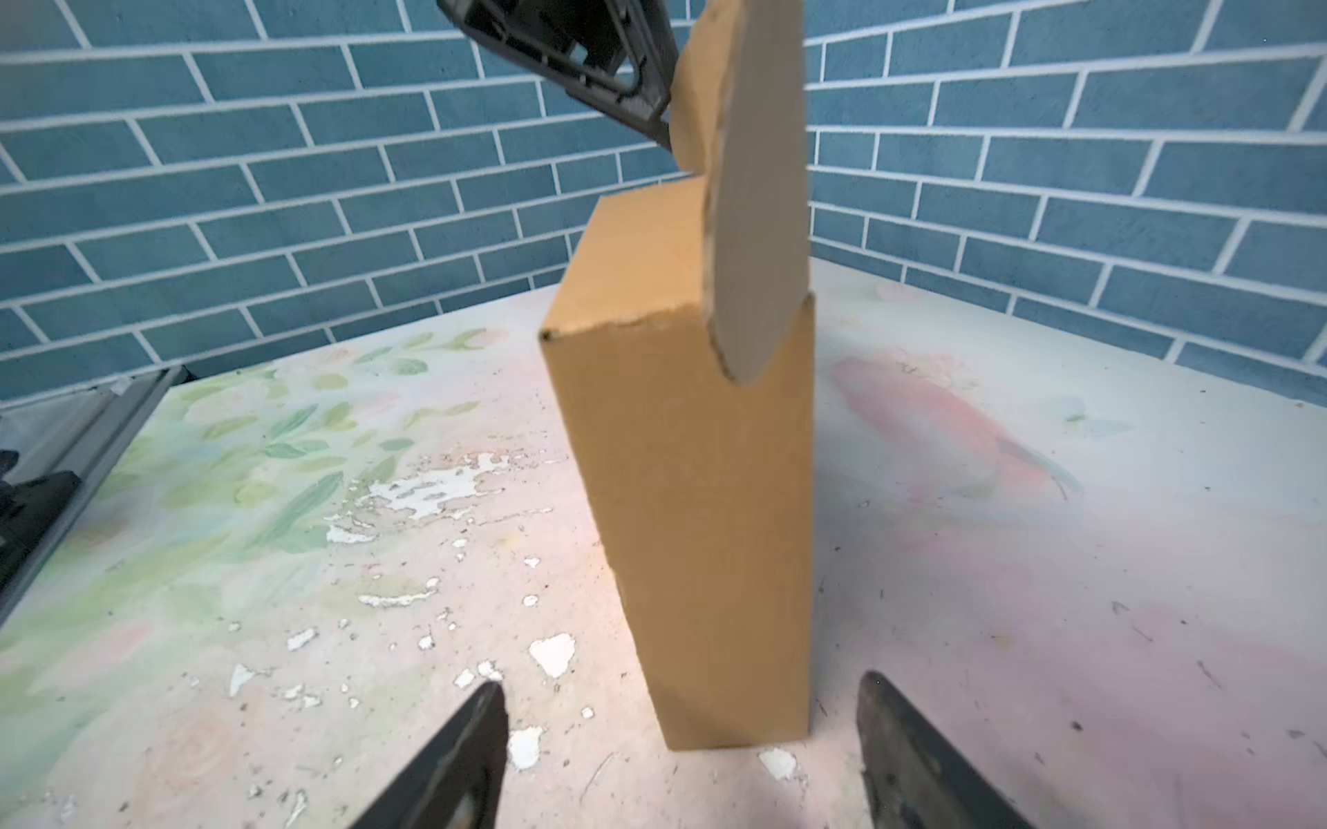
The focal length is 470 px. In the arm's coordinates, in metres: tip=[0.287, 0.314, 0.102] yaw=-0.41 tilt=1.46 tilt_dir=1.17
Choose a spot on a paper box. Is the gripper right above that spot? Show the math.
Paper box: at (679, 326)
Going straight down, the gripper lands: below the picture
Offset right in the picture ≈ 0.007 m
Offset up in the picture ≈ 0.030 m
Picture right, in the arm's axes = (cos(yaw), sin(yaw)) = (cos(-0.41), sin(-0.41)) = (0.917, -0.399)
Picture up, in the arm's axes = (-sin(yaw), cos(yaw)) = (0.399, 0.917)
Move = offset right × picture right + offset up × picture up = 0.007 × (0.917, -0.399) + 0.030 × (0.399, 0.917) = (0.018, 0.025) m
New position = tip + move = (0.287, 0.314) + (0.018, 0.025) = (0.305, 0.339) m
Length of the move = √(0.018² + 0.025²) = 0.031 m
Lined up (within 0.02 m)? 0.031 ≥ 0.02, so no
